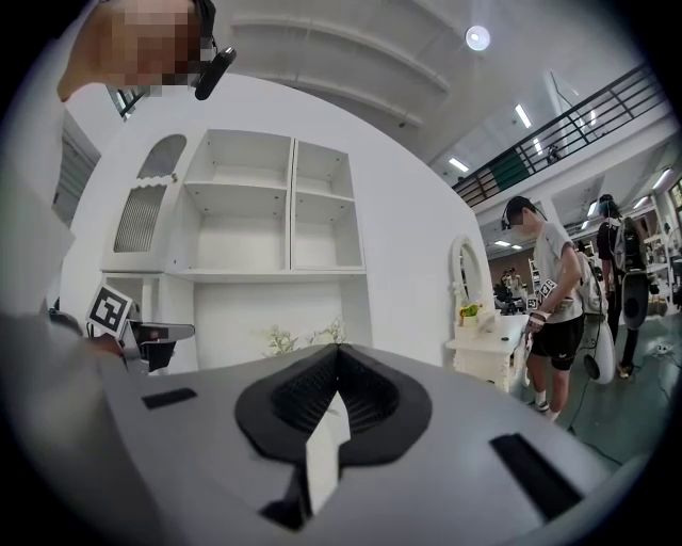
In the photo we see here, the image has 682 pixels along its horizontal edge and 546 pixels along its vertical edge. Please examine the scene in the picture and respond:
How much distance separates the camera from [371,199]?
100.7cm

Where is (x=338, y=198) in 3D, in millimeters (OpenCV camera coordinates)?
(-12, -288, 648)

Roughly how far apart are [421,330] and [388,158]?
1.383 metres

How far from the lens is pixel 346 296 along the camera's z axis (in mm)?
770

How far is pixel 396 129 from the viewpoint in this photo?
349.2cm

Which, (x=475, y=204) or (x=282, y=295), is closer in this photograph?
(x=282, y=295)

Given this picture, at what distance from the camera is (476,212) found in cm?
283.1

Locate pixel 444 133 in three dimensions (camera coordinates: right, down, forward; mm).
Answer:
(2862, -3681, 3216)

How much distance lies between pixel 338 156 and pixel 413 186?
835 millimetres

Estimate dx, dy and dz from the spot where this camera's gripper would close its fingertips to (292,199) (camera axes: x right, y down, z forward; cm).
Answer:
(-17.4, -30.3, 45.4)

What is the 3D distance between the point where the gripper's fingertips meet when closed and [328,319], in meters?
0.718

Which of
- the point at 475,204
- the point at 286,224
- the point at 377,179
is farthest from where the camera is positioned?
the point at 475,204

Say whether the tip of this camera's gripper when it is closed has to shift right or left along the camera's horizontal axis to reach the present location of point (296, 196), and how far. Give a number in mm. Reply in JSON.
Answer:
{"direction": "left", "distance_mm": 170}

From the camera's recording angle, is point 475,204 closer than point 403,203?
No

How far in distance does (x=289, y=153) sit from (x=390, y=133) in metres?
4.522

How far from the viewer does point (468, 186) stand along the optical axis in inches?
119.94

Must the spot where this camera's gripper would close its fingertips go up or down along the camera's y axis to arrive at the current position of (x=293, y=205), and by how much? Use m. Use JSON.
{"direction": "up", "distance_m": 0.280}

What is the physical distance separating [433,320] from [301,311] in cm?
90.6

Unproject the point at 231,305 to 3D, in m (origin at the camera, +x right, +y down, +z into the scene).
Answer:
(-0.485, 0.170, 0.626)

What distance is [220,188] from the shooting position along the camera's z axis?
1.558 ft

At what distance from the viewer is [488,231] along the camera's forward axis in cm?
309.5

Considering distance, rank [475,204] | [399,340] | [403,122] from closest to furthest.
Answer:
[399,340]
[475,204]
[403,122]

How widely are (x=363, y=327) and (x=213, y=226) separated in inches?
32.35

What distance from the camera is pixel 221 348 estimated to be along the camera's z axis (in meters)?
0.567

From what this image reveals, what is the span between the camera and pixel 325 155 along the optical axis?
726mm

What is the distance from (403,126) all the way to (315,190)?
472.1 cm

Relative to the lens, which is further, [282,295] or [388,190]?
[388,190]
